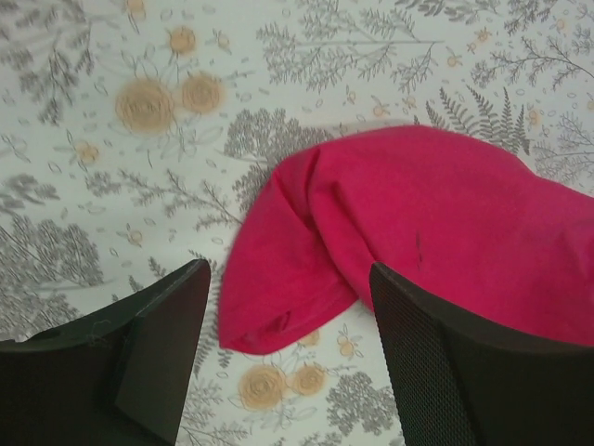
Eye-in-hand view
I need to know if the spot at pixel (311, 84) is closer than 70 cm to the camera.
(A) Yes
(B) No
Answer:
(A) Yes
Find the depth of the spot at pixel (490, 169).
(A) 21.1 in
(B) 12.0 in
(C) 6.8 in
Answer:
(B) 12.0 in
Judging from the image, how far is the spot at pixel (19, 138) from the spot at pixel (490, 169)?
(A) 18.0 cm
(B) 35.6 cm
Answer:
(B) 35.6 cm
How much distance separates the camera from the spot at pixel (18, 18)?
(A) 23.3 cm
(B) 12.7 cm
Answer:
(A) 23.3 cm
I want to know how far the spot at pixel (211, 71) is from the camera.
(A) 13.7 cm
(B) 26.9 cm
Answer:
(B) 26.9 cm
